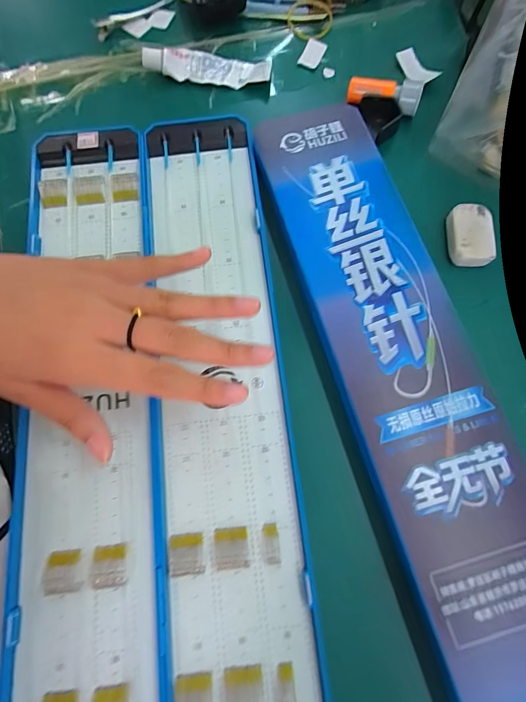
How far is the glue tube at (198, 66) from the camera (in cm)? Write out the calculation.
Edges: (141, 60), (270, 77)
Actual size: about 11.6 cm
Size in the image = sqrt((270 - 141)^2 + (77 - 60)^2) = 130 px
Focal length: about 360 px
Distance = focal length * actual size / size in the image = 360 * 11.6 / 130 = 32.1 cm
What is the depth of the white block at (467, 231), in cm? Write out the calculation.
Edges: (471, 203), (471, 268)
Actual size: about 4.9 cm
Size in the image = 268 - 203 = 65 px
Distance = focal length * actual size / size in the image = 360 * 4.9 / 65 = 27.1 cm
